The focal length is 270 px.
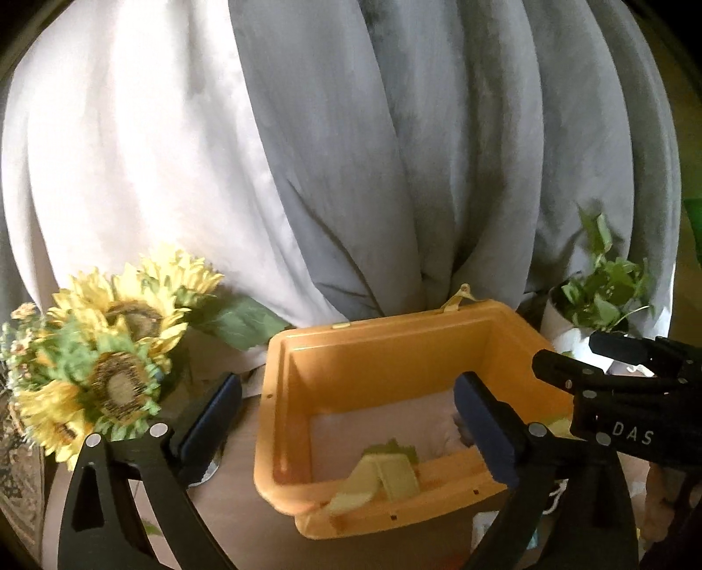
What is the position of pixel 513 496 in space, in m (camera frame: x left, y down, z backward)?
(-0.042, 0.050, -0.044)

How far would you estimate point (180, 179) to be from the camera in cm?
21.8

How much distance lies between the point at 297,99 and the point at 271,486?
1.084 ft

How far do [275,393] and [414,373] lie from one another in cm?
18.6

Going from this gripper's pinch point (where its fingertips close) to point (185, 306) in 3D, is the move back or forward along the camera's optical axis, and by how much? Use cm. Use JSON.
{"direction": "forward", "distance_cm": 7.6}

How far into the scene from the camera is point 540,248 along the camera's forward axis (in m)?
0.355

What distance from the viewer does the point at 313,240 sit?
0.354 m

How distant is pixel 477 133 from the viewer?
26.7 cm

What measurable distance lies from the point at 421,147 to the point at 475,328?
224mm

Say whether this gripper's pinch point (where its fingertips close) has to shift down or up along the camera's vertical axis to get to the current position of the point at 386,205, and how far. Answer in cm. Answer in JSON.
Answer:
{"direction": "up", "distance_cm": 12.9}

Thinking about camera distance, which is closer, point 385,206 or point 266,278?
point 385,206

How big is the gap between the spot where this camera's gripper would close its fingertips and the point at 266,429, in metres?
0.101

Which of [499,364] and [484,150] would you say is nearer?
[484,150]

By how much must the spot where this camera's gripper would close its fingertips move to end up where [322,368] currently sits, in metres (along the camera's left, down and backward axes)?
(0.029, 0.047, -0.172)

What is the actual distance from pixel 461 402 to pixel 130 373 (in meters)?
0.187

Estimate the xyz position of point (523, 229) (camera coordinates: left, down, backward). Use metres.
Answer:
(-0.208, -0.081, -0.263)

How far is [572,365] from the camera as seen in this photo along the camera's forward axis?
4.08 inches

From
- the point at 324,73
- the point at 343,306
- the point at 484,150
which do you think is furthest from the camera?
the point at 343,306

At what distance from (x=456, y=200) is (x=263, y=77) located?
0.931ft

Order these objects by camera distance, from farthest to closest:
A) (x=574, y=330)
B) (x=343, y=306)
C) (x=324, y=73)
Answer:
(x=343, y=306) → (x=574, y=330) → (x=324, y=73)

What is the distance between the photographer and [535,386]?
230 mm

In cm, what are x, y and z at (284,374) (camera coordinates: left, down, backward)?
(6.1, 7.5, -25.1)

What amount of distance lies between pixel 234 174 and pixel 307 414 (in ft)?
0.986

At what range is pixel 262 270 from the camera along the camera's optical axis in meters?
0.293

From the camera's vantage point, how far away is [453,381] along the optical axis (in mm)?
350

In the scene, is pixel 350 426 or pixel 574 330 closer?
pixel 574 330

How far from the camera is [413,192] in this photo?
27.2 cm
